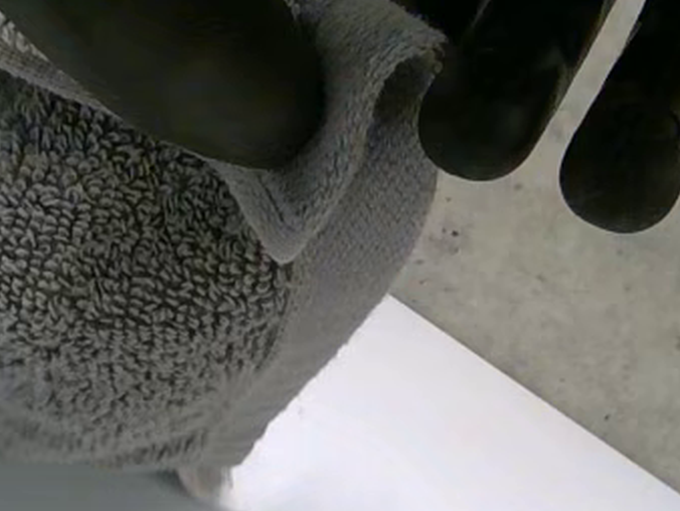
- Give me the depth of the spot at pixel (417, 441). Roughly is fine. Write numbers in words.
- forty-eight centimetres
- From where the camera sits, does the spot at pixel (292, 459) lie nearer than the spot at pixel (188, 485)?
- no
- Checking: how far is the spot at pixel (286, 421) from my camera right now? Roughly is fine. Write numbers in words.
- forty-two centimetres
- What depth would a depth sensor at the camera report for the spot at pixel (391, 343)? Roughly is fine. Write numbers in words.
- sixty centimetres
